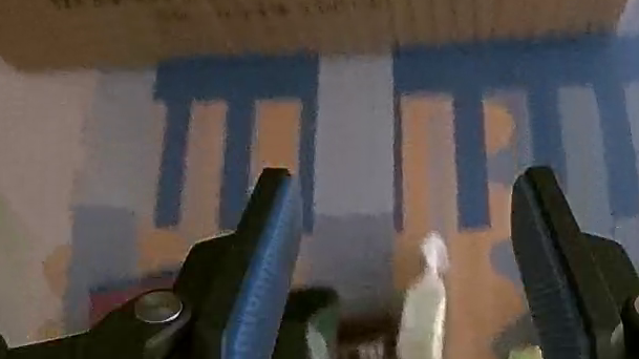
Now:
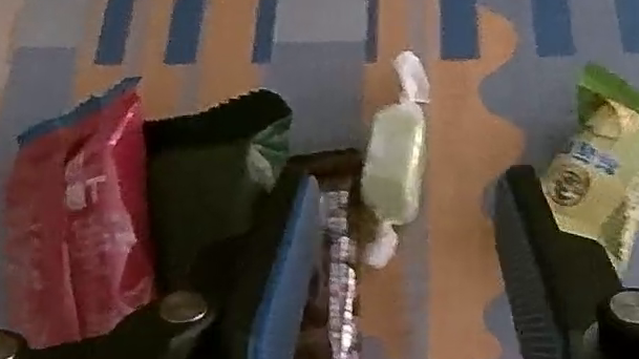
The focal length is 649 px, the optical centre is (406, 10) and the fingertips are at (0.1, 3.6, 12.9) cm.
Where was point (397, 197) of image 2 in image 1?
[425, 355]
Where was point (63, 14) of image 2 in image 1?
[119, 177]
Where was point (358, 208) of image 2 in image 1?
out of view
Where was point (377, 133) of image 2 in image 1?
[408, 307]
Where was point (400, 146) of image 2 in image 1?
[427, 316]
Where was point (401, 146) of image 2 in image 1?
[427, 315]
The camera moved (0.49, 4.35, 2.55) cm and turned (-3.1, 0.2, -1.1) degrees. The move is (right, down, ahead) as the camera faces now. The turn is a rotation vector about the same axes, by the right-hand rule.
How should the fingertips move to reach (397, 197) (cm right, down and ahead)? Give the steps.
In image 1: (425, 355)
Lens distortion: too large to triangulate
Estimated depth ~ 13.2 cm
Right of the camera = (x - centre x) * depth / focal length = (397 - 406) * 13.2 / 649 = -0.2 cm
Down from the camera = (y - centre y) * depth / focal length = (197 - 10) * 13.2 / 649 = 3.8 cm
From the fingertips = (right, down, depth) - fingertips = (-0.2, 3.8, 13.2) - (0.1, 3.6, 12.9) = (-0.3, 0.2, 0.3) cm
If I closed now, would that point be between the fingertips? yes
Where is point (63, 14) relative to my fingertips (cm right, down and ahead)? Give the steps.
In image 1: (119, 177)
Lens distortion: too large to triangulate
Estimated depth ~ 18.1 cm
Right of the camera ~ -10.6 cm
Down from the camera ~ 0.1 cm
From the fingertips = (right, down, depth) - fingertips = (-10.6, 0.1, 18.1) - (0.1, 3.6, 12.9) = (-10.7, -3.5, 5.2) cm
If I closed now, would that point be between the fingertips? no
